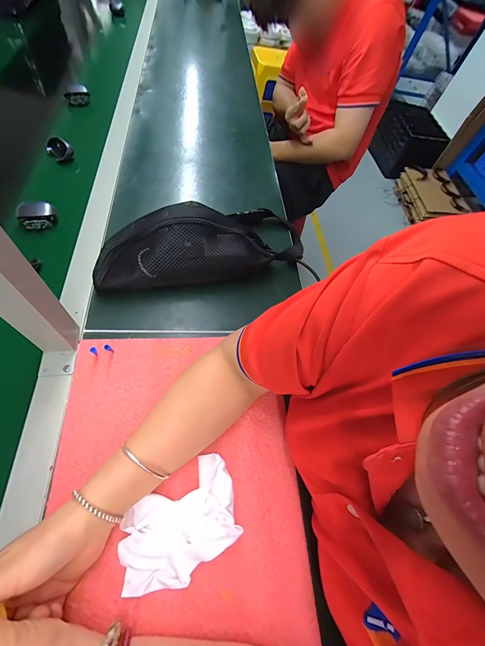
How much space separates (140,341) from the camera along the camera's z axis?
0.38 m

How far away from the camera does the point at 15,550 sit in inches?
8.20

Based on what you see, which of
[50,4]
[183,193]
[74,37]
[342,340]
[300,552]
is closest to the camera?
[342,340]

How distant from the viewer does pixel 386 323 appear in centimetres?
16.3

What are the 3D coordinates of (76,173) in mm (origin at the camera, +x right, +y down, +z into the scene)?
(-347, -313, 565)

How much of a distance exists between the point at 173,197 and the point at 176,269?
22.7cm

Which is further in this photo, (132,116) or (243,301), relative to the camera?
(132,116)

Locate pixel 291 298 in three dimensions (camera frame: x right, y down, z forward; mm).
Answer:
(48, -24, 263)

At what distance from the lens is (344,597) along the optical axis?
0.769 feet

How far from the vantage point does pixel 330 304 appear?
0.20m

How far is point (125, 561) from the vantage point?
264 millimetres

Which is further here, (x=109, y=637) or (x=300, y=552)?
(x=300, y=552)

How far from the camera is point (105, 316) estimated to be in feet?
1.32

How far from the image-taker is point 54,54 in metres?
1.04

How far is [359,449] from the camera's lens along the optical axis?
206 millimetres

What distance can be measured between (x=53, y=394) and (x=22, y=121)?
2.861 ft

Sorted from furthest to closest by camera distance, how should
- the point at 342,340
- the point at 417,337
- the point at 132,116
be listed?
the point at 132,116
the point at 342,340
the point at 417,337

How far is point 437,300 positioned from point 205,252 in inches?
12.77

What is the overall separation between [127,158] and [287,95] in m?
0.59

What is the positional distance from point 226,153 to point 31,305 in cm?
55.4

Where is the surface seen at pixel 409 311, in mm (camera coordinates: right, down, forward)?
(95, -6, 154)

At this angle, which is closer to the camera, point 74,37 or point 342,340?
point 342,340

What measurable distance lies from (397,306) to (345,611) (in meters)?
0.27
